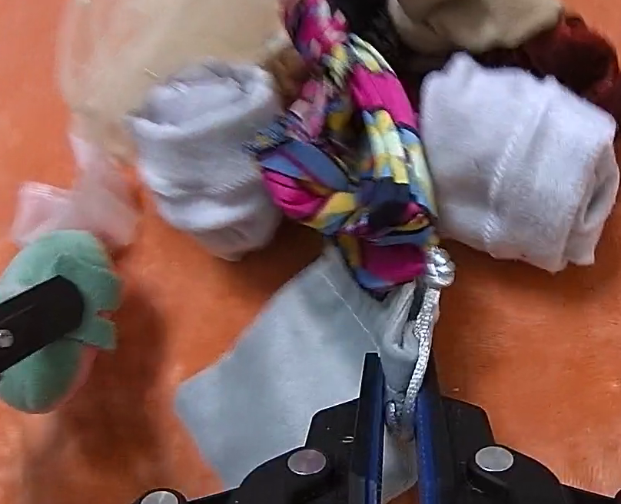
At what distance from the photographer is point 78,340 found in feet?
0.485

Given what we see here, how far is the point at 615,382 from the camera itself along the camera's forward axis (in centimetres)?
11.0

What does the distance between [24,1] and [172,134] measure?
30.79 inches

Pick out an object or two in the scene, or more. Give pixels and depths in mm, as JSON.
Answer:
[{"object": "grey drawstring pouch", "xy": [287, 373], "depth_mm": 141}]

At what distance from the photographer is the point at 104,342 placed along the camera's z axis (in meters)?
0.156

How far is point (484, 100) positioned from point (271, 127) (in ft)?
0.194

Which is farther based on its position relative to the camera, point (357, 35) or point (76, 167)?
point (76, 167)

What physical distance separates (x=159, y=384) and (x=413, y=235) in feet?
0.379

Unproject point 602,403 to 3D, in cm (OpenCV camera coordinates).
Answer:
(7.9, 4.3, 10.9)

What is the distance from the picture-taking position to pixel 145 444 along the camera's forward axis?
16.5 cm

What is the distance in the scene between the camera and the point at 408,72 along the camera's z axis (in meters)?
0.141

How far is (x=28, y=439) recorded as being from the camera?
19.3 centimetres

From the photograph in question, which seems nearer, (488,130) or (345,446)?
(345,446)

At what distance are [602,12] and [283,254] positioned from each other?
0.577 ft

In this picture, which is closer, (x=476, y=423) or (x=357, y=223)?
(x=476, y=423)

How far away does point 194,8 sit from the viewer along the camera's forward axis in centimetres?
14.2

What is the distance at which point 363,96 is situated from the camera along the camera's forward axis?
0.421ft

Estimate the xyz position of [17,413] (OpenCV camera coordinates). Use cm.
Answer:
(-15.6, 8.1, 20.3)
